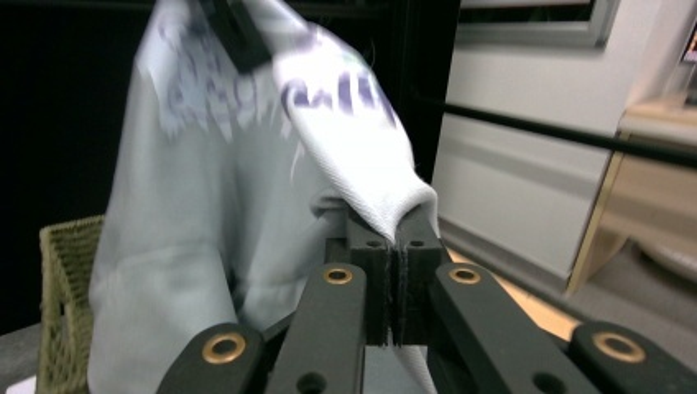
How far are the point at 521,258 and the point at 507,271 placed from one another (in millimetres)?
92

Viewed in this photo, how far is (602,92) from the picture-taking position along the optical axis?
3.931 feet

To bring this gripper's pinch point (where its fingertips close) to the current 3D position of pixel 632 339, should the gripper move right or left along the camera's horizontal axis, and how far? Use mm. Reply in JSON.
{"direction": "right", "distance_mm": 34}

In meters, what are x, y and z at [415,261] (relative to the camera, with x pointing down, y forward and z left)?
(0.015, 0.080, -0.015)

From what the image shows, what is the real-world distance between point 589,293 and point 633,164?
616 mm

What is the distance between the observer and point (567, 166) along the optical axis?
1.362 meters

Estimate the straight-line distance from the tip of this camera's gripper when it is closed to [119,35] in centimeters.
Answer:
102.7

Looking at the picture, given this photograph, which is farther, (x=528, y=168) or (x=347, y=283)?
(x=528, y=168)

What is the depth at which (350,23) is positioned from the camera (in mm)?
1413

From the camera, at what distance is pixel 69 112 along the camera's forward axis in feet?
2.849

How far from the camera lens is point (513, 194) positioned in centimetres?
154.6

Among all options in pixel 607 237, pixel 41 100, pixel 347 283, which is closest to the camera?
pixel 347 283

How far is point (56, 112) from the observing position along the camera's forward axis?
33.62 inches

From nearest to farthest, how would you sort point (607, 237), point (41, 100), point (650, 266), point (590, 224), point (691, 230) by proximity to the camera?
point (41, 100) < point (691, 230) < point (590, 224) < point (607, 237) < point (650, 266)

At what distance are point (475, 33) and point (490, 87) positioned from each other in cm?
22.7

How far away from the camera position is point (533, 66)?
1.326 m

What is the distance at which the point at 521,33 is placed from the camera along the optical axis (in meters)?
1.320

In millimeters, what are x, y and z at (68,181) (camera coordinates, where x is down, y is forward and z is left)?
(-40, 927, 731)

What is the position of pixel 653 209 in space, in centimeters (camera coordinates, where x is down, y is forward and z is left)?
(4.4, 123.3, -106.3)

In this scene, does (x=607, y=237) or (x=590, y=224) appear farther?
(x=607, y=237)

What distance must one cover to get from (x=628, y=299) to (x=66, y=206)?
206.3 cm

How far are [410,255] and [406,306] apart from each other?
1.3 cm

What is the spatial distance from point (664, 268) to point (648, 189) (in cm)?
74.7

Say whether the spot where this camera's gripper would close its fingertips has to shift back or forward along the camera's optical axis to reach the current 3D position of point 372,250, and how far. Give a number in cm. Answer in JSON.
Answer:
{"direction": "back", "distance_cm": 3.2}

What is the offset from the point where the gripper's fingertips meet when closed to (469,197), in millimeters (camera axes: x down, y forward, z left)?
(-1, 1590, -570)

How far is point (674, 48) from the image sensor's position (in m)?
1.226
